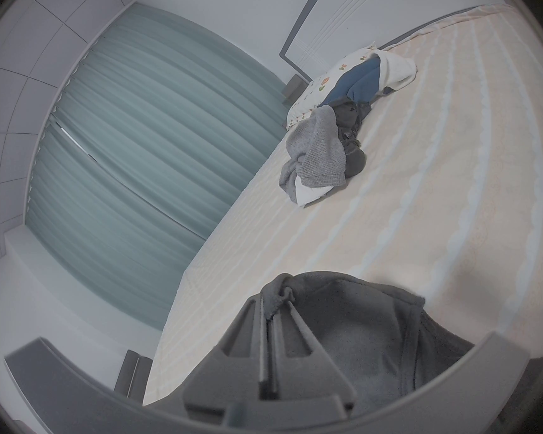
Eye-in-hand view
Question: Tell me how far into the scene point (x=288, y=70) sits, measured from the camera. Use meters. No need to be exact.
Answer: Approximately 1.12 meters.

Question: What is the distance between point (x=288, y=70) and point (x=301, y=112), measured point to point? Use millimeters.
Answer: Approximately 692 millimeters.

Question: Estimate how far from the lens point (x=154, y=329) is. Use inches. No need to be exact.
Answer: Approximately 70 inches.

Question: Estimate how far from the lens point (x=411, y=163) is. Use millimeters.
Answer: Approximately 186 millimeters.

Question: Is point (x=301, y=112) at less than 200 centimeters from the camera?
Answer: Yes.

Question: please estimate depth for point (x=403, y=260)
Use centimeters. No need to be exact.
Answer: Approximately 14 centimeters.

